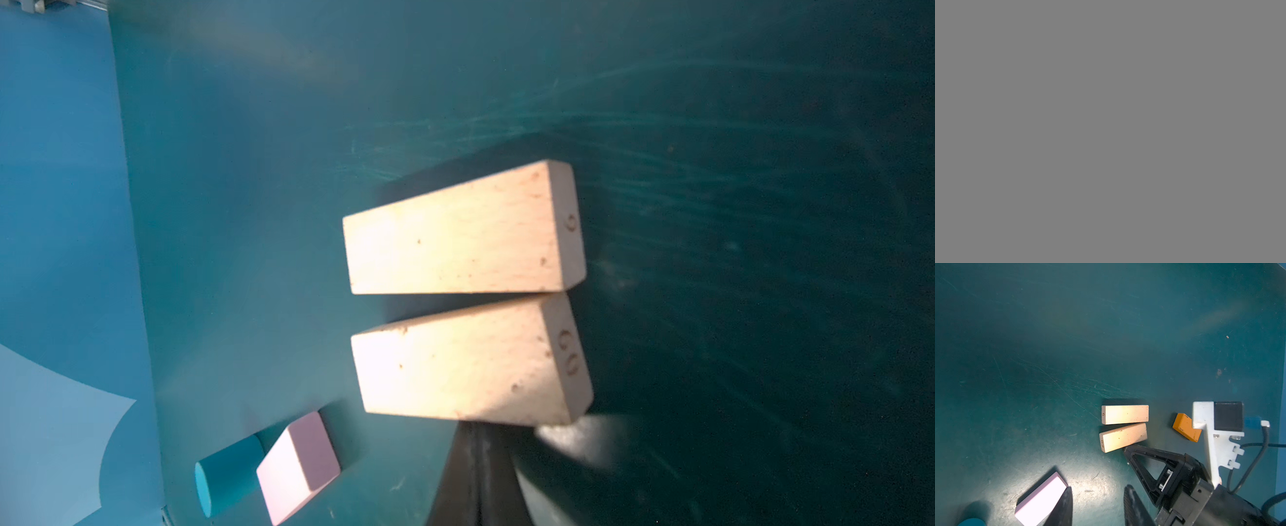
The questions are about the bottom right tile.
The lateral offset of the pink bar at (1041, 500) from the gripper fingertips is 6.8 cm to the left.
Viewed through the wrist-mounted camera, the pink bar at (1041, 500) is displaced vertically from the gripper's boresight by 8.7 cm down.
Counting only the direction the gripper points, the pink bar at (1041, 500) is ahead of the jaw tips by 5.0 cm.
